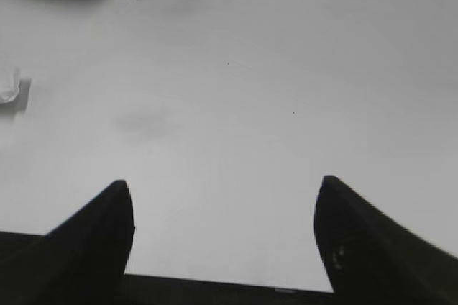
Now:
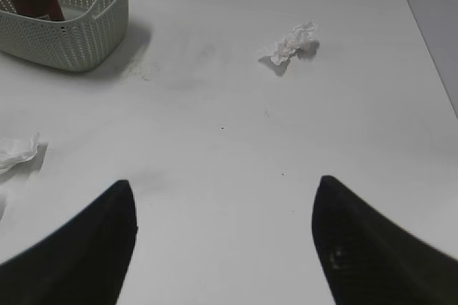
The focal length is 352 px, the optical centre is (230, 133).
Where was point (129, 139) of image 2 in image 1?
[122, 75]
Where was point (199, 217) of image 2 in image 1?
[202, 165]
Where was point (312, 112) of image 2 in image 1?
[329, 43]
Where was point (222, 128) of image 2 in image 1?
[226, 62]
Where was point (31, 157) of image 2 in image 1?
[13, 98]
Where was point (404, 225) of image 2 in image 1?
[421, 174]
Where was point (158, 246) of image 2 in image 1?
[159, 195]
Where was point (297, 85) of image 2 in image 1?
[313, 9]
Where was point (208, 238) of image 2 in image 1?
[212, 187]
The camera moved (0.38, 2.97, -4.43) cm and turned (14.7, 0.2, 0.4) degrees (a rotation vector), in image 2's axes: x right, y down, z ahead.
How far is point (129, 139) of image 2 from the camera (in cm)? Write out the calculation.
Same point in image 1: (122, 75)
Lens distortion: small
Corrected for the turn = (122, 75) rotated by (-14.7, -0.2, -0.4) degrees = (122, 167)
Parallax in y = 167 - 139 = 28 px
Pixels from centre = 167 - 133 = 34 px
Depth = (focal length * move down - pixels from centre * move ahead) / parallax = (352 * 2.97 - 34 * (-4.43)) / 28 = (1045.44 - (-150.62)) / 28 = 1196.06 / 28 = 42.7 cm
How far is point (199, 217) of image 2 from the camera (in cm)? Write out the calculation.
Same point in image 1: (202, 165)
Lens distortion: small
Corrected for the turn = (202, 165) rotated by (-14.7, -0.2, -0.4) degrees = (200, 261)
Parallax in y = 261 - 217 = 44 px
Pixels from centre = 261 - 133 = 128 px
Depth = (focal length * move down - pixels from centre * move ahead) / parallax = (352 * 2.97 - 128 * (-4.43)) / 44 = (1045.44 - (-567.04)) / 44 = 1612.48 / 44 = 36.6 cm
